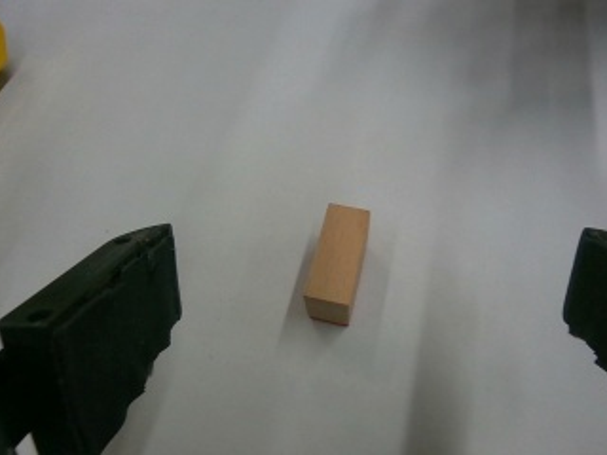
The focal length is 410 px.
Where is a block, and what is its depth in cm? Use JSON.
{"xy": [338, 262], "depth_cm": 13.4}
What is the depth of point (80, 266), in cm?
7.3
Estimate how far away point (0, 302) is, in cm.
15.7
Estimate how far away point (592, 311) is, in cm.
8.3
